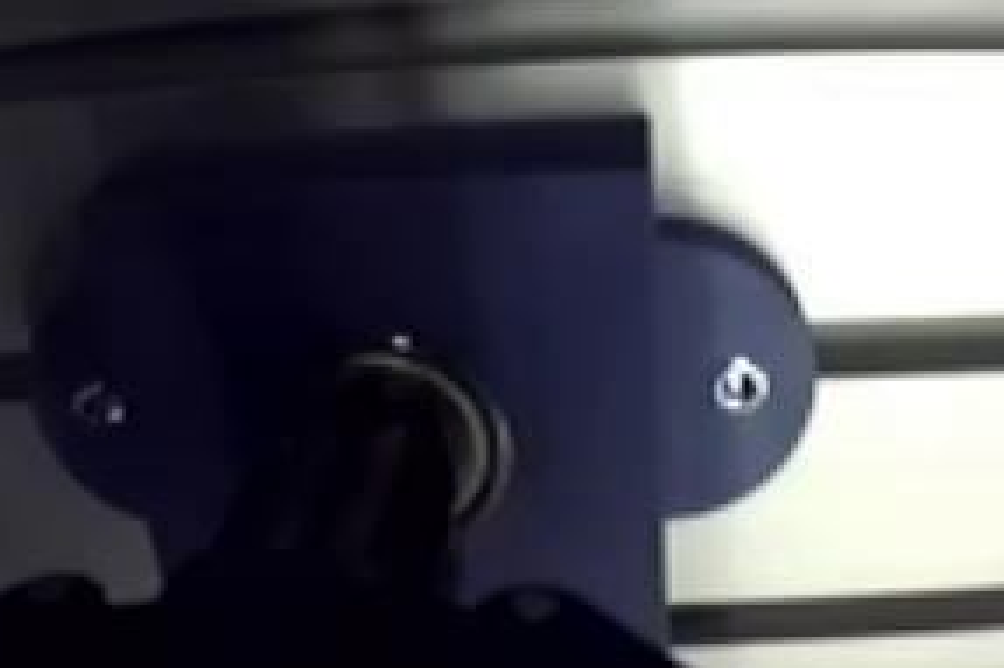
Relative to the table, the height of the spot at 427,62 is 0 mm.
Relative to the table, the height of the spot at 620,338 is 25 mm.
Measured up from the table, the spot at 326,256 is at 24 mm.
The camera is 179 mm above the table.
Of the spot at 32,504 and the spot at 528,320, the spot at 32,504 is lower.
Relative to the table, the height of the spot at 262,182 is 20 mm.
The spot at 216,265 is 24 mm above the table.
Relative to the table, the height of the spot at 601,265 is 24 mm.
